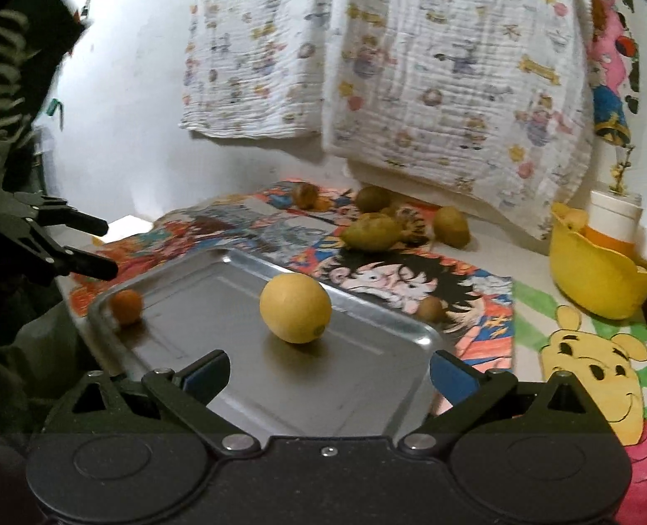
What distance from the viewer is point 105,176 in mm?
1273

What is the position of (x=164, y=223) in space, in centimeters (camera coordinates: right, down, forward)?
(-25.4, -6.4, 44.9)

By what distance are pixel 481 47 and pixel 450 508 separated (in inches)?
21.79

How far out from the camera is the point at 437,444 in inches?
1.98

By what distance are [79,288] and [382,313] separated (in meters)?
0.349

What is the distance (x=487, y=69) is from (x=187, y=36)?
81.9 cm

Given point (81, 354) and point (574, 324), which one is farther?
point (574, 324)

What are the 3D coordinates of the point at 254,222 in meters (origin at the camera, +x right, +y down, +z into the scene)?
(-0.109, -0.063, 0.484)

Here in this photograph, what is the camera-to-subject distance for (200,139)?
806 millimetres

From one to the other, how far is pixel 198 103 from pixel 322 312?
77.9 cm

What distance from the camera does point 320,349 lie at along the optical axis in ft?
0.819

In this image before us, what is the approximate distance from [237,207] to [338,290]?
29.4cm

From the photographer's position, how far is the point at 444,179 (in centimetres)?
48.4

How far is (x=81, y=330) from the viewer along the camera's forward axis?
0.236 meters

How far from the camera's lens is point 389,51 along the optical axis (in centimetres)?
43.8

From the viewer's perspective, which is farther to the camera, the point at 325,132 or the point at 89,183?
the point at 89,183

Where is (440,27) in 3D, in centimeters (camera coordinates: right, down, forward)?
(18.9, -39.4, 37.8)

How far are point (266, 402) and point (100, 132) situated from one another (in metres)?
1.653

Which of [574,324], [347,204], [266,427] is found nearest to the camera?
[266,427]

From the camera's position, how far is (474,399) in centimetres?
6.6

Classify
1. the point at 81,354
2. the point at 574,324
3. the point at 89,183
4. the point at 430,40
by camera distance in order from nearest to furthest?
the point at 81,354 → the point at 574,324 → the point at 430,40 → the point at 89,183

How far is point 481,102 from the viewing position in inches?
15.77

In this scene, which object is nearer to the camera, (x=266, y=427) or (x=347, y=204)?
(x=266, y=427)
